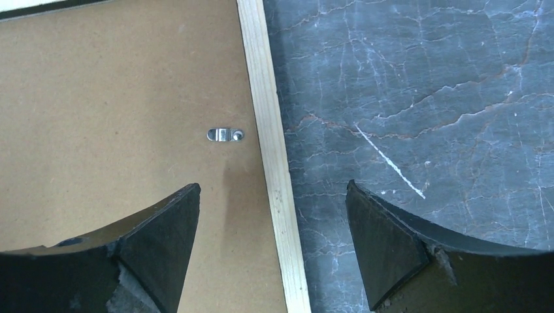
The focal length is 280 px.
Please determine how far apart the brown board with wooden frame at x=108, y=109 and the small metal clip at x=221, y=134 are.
about 3.0 in
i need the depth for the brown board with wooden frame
about 7.2 in
